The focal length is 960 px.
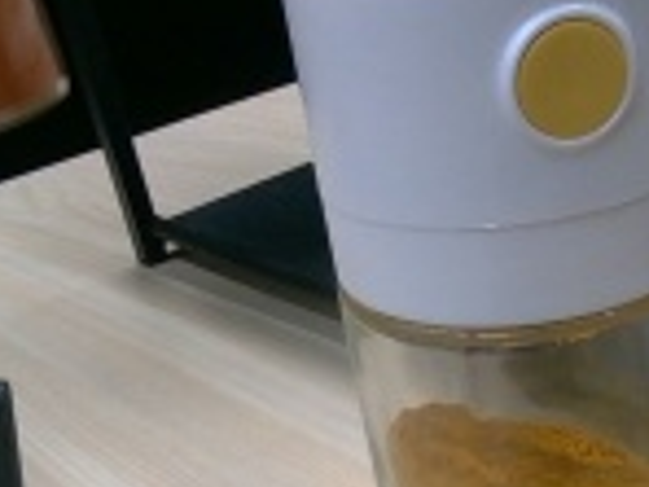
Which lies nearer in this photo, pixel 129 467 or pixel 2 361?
pixel 129 467

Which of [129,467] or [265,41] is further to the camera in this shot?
[265,41]

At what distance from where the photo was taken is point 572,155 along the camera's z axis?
0.118m

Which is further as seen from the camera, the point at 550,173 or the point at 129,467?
the point at 129,467

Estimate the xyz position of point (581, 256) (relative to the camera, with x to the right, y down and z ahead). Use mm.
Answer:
(34, 2, 123)

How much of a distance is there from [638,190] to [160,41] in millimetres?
1413

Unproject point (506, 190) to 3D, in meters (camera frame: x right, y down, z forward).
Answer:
(0.023, -0.007, 0.120)

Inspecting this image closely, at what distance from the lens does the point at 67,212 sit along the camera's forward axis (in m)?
0.476

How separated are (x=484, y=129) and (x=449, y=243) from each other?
0.052 feet

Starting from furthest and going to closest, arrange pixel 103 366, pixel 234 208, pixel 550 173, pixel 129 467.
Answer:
pixel 234 208 → pixel 103 366 → pixel 129 467 → pixel 550 173

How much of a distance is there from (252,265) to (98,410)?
80mm

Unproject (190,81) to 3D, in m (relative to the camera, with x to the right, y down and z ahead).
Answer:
(-0.202, -0.246, 1.522)

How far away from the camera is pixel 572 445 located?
0.442 ft

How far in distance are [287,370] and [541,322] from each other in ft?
0.572

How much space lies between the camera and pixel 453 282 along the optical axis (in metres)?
0.127

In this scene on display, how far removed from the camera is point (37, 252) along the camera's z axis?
1.424ft

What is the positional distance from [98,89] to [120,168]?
3.1cm

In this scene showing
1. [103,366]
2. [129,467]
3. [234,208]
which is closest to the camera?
[129,467]

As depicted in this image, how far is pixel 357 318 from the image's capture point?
0.470ft

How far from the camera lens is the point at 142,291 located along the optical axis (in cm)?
37.1

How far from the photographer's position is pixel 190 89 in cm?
152.5

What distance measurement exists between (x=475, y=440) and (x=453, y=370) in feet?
0.040

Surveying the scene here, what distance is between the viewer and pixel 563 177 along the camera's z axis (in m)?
0.119
